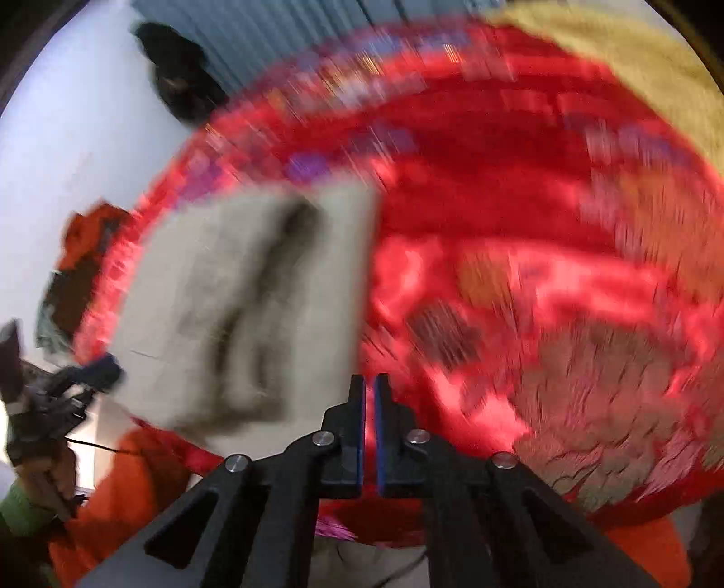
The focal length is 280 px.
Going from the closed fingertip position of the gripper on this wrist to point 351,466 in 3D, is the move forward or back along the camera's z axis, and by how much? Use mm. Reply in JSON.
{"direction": "back", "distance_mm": 56}

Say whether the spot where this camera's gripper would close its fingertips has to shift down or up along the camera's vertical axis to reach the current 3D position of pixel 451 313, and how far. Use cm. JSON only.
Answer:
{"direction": "up", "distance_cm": 3.5}

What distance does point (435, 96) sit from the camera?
0.256m

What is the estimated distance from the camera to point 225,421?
0.155 metres

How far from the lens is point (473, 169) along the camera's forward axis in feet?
0.600

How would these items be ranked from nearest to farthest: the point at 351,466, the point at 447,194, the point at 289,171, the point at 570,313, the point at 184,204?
the point at 351,466 → the point at 570,313 → the point at 447,194 → the point at 289,171 → the point at 184,204

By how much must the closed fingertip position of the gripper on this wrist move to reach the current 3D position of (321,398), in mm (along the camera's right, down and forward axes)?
(-24, 11, 13)

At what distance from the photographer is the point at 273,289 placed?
18.0cm

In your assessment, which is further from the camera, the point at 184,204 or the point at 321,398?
the point at 184,204

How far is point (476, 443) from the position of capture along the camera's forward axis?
106 mm

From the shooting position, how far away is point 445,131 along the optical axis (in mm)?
217

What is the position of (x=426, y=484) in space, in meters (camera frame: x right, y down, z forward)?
(0.017, 0.047, 0.063)

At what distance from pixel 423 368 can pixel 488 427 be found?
0.143ft

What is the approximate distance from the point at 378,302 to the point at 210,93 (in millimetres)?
2811

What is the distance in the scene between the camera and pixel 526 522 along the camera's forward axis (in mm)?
43

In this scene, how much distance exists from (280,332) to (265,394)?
0.040 metres

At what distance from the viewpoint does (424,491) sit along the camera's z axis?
6.3 centimetres

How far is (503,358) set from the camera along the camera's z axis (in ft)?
0.395

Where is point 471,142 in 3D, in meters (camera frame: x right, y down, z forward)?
(0.092, -0.145, 0.198)

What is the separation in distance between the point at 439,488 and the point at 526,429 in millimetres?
67

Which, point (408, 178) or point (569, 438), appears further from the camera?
point (408, 178)

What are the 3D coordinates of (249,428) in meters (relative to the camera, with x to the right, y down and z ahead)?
(-0.070, 0.072, 0.149)

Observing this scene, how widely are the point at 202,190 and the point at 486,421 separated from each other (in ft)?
1.548

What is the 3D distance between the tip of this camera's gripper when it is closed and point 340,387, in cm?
2.0

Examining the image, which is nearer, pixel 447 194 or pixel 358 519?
pixel 358 519

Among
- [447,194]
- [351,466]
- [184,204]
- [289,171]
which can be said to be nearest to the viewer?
[351,466]
